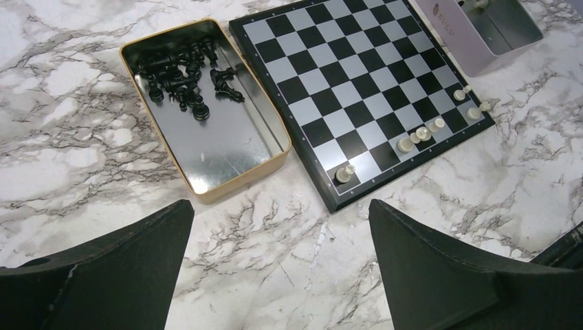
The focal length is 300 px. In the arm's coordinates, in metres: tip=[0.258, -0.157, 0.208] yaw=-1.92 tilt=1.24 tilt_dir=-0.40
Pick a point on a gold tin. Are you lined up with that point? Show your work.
Gold tin: pixel (227, 149)
Where the gripper would land if lowered straight down: (256, 246)
Error right in the picture ≈ -0.040 m
Error up in the picture ≈ 0.110 m
Picture right, in the arm's axes = (cos(yaw), sin(yaw)) = (cos(-1.92), sin(-1.92)) = (-0.342, -0.940)
Picture up, in the arm's axes = (-sin(yaw), cos(yaw)) = (0.940, -0.342)
Move = error right * picture right + error up * picture up = -0.040 * (-0.342, -0.940) + 0.110 * (0.940, -0.342) = (0.117, 0.000) m
Goal = tip + move = (0.258, -0.157) + (0.117, 0.000) = (0.375, -0.157) m
Length of the move = sqrt(0.117^2 + 0.000^2) = 0.117 m
Lined up (within 0.02 m)? 0.117 >= 0.02, so no
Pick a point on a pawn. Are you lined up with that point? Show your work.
Pawn: pixel (460, 93)
Where the gripper would land if lowered straight down: (256, 246)
Error right in the picture ≈ 0.275 m
Error up in the picture ≈ 0.213 m
Picture right, in the arm's axes = (cos(yaw), sin(yaw)) = (cos(-1.92), sin(-1.92)) = (-0.342, -0.940)
Picture up, in the arm's axes = (-sin(yaw), cos(yaw)) = (0.940, -0.342)
Move = error right * picture right + error up * picture up = 0.275 * (-0.342, -0.940) + 0.213 * (0.940, -0.342) = (0.106, -0.331) m
Goal = tip + move = (0.258, -0.157) + (0.106, -0.331) = (0.364, -0.488) m
Length of the move = sqrt(0.106^2 + (-0.331)^2) = 0.348 m
Lined up (within 0.02 m)? 0.348 >= 0.02, so no
